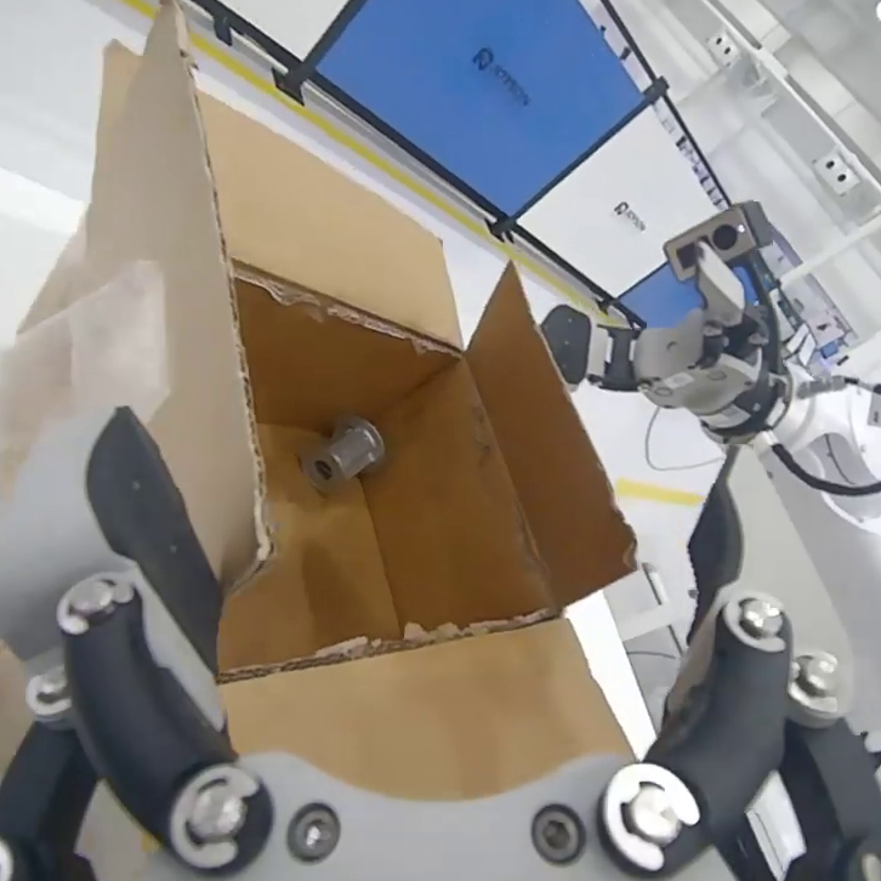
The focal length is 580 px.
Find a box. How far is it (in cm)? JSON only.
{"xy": [296, 293], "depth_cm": 38.7}
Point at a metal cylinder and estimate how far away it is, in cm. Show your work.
Location: (356, 444)
Endpoints: (306, 473), (377, 431)
Size in pixels = √((377 − 306)² + (473 − 431)²) = 82 px
Real size ≈ 7.1 cm
Depth = focal length × real size ÷ size in pixels = 580 × 7.1 ÷ 82 = 50.2 cm
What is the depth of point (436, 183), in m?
2.986
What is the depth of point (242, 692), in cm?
21.6
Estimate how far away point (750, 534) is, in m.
0.097
